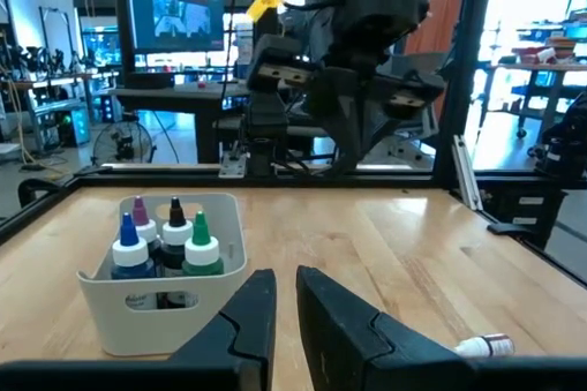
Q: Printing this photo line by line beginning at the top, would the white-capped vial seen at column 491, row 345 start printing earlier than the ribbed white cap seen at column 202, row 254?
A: no
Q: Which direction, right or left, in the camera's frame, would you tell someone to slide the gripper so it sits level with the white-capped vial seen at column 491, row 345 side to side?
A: right
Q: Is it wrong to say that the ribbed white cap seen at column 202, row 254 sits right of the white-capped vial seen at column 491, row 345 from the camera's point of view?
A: yes
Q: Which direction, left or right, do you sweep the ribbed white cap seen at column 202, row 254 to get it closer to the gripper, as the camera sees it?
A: right
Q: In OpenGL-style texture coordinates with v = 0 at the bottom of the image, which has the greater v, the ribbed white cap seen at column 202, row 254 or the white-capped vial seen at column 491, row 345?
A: the ribbed white cap
